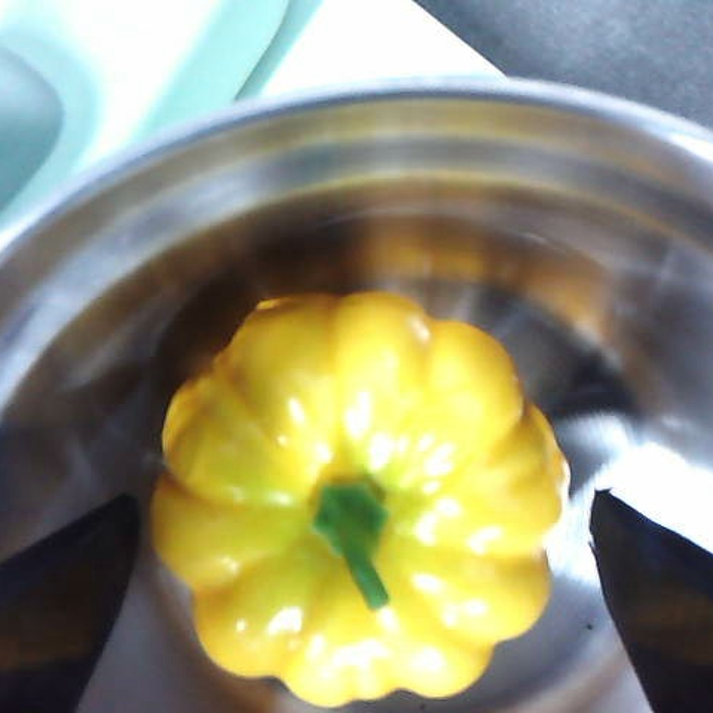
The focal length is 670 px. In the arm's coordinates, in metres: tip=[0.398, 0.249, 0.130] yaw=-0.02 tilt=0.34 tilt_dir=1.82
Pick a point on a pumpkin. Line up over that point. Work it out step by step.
Pumpkin: at (358, 594)
Going straight down, the gripper lands at: (369, 515)
Gap right in the picture ≈ -0.001 m
Gap up in the picture ≈ -0.012 m
Picture right, in the arm's axes = (cos(yaw), sin(yaw)) = (cos(-0.02), sin(-0.02)) = (1.000, -0.020)
Picture up, in the arm's axes = (-sin(yaw), cos(yaw)) = (0.020, 1.000)
Move = gap right × picture right + gap up × picture up = -0.001 × (1.000, -0.020) + (-0.012) × (0.020, 1.000) = (-0.001, -0.012) m
Goal = tip + move = (0.398, 0.249) + (-0.001, -0.012) = (0.397, 0.237) m
Length of the move = √((-0.001)² + (-0.012)²) = 0.012 m
Lined up before moving (within 0.02 m)? 0.012 < 0.02, so yes
